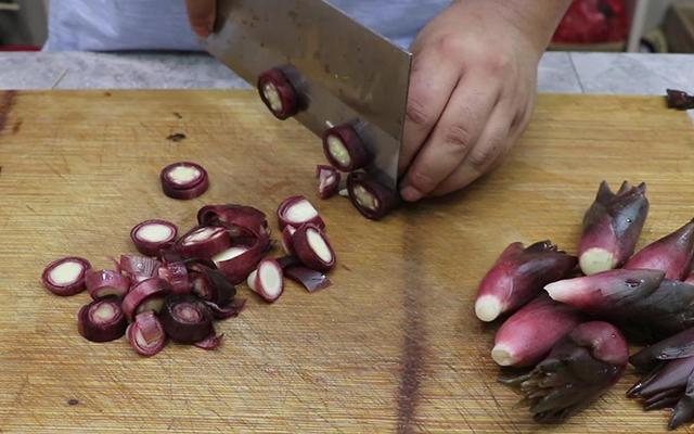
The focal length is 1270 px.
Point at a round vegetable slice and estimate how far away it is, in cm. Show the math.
Location: (204, 242)
Edge pixels: (176, 247), (230, 237)
Span in pixels = sqrt((230 - 176)**2 + (247 - 237)**2) = 55 px
True span ~ 3.2 cm
Distance = focal length * true span / span in pixels = 1270 * 3.2 / 55 = 73.9 cm
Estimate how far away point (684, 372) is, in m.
0.654
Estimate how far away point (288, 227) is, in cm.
75.5
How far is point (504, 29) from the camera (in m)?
0.794
